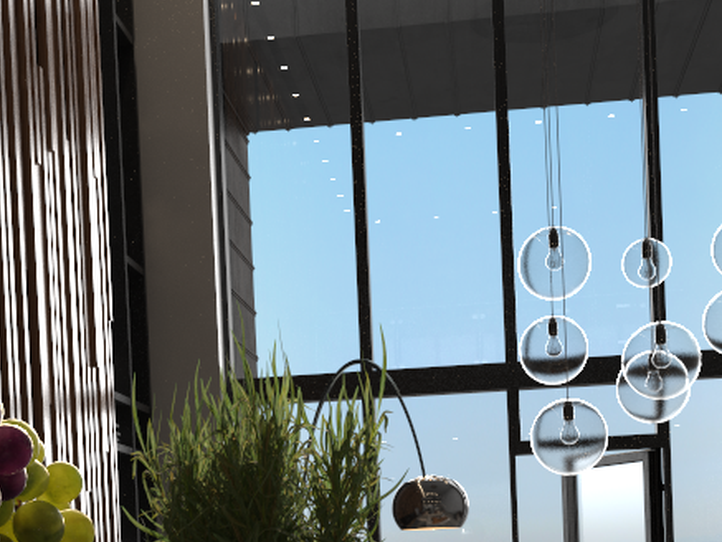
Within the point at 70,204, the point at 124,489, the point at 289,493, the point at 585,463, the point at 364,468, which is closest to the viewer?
the point at 289,493

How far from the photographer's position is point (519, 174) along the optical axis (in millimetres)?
8966

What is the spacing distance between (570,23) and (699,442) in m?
2.57

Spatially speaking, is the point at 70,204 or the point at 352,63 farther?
the point at 352,63

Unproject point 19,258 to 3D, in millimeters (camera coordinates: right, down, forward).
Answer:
(-1367, -48, 5903)

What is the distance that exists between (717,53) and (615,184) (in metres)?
0.93

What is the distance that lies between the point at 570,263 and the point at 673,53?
14.6 feet

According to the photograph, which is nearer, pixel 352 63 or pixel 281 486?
pixel 281 486

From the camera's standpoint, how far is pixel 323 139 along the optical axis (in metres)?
9.13

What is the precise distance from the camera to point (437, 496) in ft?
19.1

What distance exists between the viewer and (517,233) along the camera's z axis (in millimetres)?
8895

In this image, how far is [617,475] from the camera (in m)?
8.83

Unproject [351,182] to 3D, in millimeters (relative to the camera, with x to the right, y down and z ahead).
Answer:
(-63, -507, 9064)

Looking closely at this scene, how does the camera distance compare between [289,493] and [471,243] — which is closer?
[289,493]

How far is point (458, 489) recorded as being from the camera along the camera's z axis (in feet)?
19.3

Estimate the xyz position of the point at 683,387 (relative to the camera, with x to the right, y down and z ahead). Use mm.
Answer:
(992, 358, 4535)

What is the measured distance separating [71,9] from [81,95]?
379 millimetres

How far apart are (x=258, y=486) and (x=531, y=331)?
4326mm

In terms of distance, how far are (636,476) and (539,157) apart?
197 cm

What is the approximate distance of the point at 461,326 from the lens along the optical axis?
8.83m

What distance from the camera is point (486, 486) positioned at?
862 cm

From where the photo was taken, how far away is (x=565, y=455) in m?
4.48

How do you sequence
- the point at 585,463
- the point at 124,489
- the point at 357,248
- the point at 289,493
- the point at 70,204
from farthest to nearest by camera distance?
the point at 357,248
the point at 124,489
the point at 70,204
the point at 585,463
the point at 289,493
